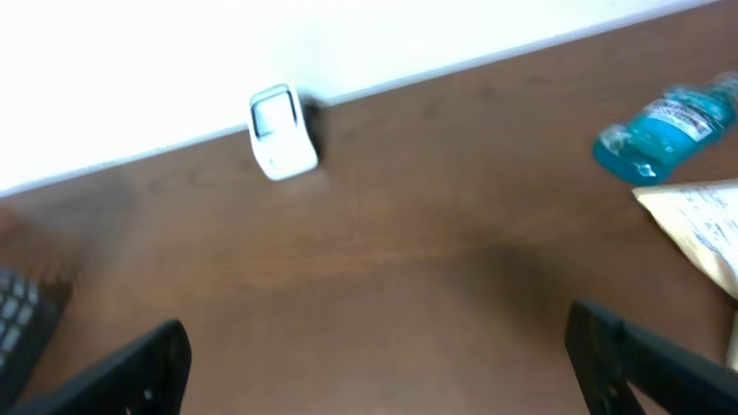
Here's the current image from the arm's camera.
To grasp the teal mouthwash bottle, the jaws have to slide right.
